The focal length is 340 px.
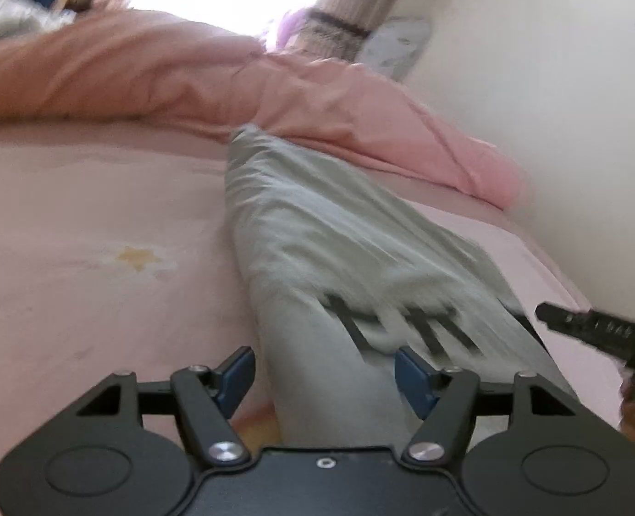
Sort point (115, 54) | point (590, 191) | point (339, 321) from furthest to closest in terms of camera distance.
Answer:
point (590, 191) → point (115, 54) → point (339, 321)

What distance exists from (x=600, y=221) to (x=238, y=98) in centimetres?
127.8

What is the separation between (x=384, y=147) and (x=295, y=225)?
48.1 centimetres

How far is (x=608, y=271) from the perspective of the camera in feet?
2.96

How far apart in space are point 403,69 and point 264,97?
70.54 inches

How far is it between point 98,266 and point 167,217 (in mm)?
93

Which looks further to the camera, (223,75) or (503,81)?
(503,81)

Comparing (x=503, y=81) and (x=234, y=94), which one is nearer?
(x=234, y=94)

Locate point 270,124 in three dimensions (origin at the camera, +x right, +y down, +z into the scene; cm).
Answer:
(-7.6, -21.1, 50.2)

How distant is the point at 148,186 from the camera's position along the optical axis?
0.946ft

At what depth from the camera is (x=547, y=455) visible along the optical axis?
0.157ft

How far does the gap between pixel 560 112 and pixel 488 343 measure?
1447mm

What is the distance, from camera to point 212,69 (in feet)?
1.45

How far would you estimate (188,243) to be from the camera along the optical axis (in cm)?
23.2

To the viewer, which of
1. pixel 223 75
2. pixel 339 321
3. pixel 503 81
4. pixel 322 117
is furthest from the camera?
pixel 503 81

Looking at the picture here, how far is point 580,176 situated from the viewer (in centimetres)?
101.1

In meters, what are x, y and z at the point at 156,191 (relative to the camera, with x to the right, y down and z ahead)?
(-0.151, -0.062, 0.285)

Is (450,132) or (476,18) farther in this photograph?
(476,18)

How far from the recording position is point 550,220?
44.42 inches

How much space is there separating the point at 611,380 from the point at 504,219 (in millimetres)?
487

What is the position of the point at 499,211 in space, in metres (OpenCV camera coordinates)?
(0.475, -0.125, 0.792)

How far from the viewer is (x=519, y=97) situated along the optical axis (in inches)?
49.08

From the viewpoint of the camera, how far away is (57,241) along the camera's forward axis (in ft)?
0.57
